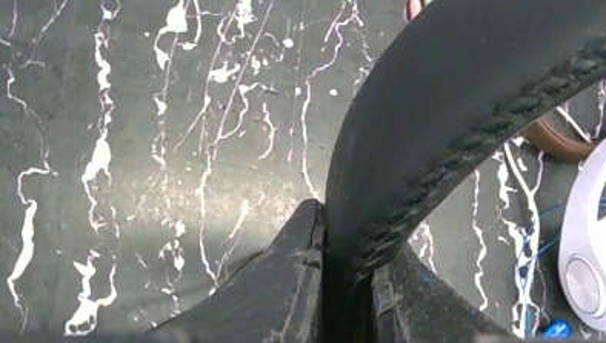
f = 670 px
* **the spot at pixel [389, 103] vs the spot at pixel [457, 200] closest:** the spot at pixel [389, 103]
* **depth to the spot at pixel [154, 74]:** 45.9 cm
* **the spot at pixel [256, 299] depth estimate:** 9.2 cm
* **the spot at pixel [532, 329] or the spot at pixel [54, 83] farther away:** the spot at pixel [532, 329]
* **the spot at pixel [265, 259] distance to camera:** 11.0 cm
* **measured distance the spot at pixel [256, 299] to the spot at pixel [265, 259]:** 1.7 cm
